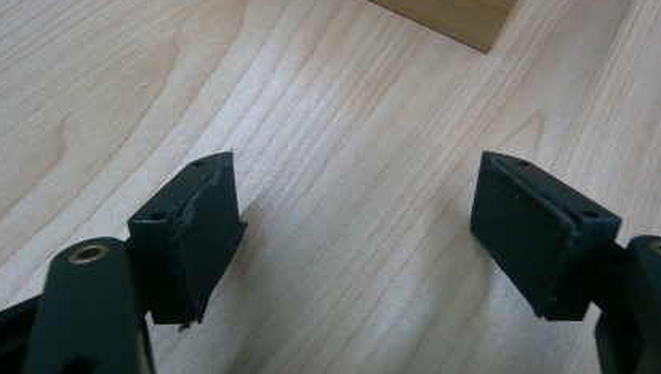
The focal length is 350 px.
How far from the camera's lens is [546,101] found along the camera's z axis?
0.404ft

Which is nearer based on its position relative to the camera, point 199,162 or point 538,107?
point 199,162

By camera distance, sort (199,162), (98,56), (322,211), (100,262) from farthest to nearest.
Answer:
(98,56)
(322,211)
(199,162)
(100,262)

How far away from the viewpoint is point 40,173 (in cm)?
11.0

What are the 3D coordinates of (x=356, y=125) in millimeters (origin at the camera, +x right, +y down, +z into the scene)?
(9, -21, 118)

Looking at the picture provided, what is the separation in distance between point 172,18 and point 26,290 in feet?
0.356

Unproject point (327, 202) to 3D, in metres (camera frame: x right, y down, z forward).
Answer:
(-0.001, 0.005, 0.106)

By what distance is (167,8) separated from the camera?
0.143m

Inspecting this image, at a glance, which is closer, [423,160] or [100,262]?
[100,262]

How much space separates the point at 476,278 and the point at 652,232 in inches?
2.24

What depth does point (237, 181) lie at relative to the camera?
0.360 feet

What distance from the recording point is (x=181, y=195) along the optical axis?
70 mm

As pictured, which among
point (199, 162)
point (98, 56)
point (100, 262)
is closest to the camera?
point (100, 262)

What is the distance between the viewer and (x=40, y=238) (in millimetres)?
101

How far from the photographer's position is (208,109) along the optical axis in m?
0.121

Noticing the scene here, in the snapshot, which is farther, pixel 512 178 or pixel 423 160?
pixel 423 160

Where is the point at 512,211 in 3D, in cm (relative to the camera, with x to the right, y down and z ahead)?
(3.7, 0.5, 7.1)

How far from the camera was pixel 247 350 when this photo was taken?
0.291 ft

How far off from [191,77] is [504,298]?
126 millimetres

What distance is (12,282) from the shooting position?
9.6 cm

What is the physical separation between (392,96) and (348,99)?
0.053 ft

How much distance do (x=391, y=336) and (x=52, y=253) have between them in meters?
0.098

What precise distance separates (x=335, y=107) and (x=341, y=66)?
0.020 m
